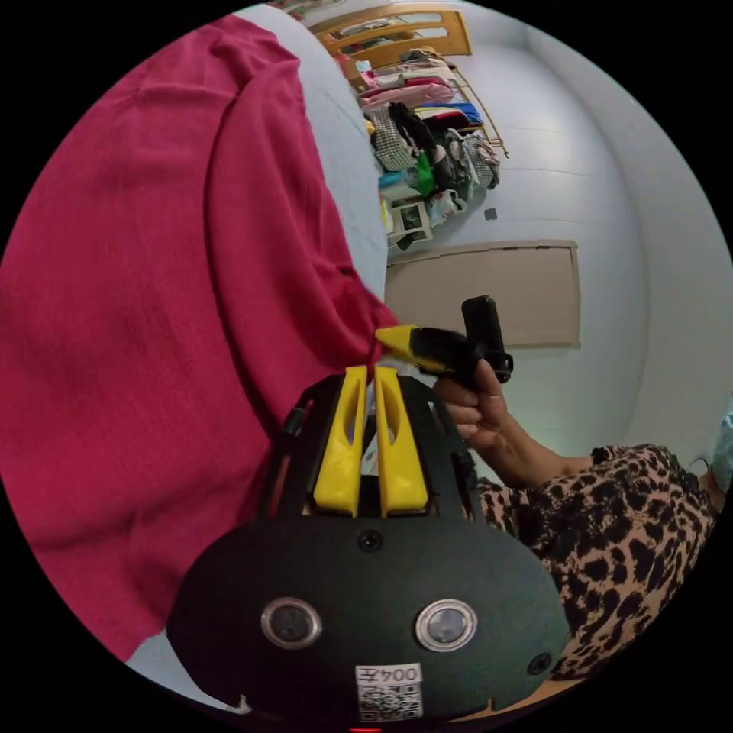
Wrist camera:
* **true distance the spot at pixel (430, 188) to the spot at pixel (298, 488) (inches):** 83.1
* **the spot at pixel (297, 548) distance to camera (inches):** 1.7
* **greater camera distance (the spot at pixel (430, 188), the spot at pixel (470, 385)):** spot at pixel (430, 188)
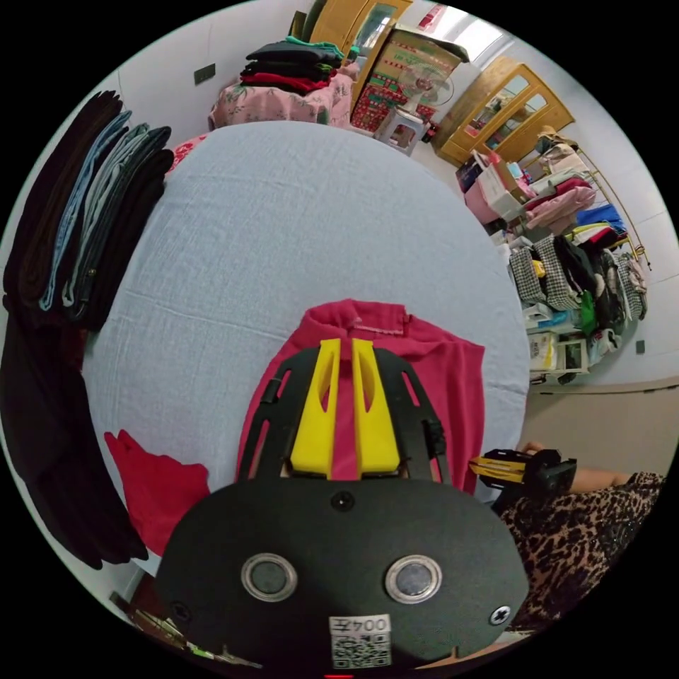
* **true distance the spot at pixel (401, 228) to the spot at pixel (200, 221) (inches):** 15.4
* **the spot at pixel (200, 221) distance to camera (inches):** 10.3
* **greater camera distance (the spot at pixel (497, 429), the spot at pixel (426, 351)):** spot at pixel (497, 429)
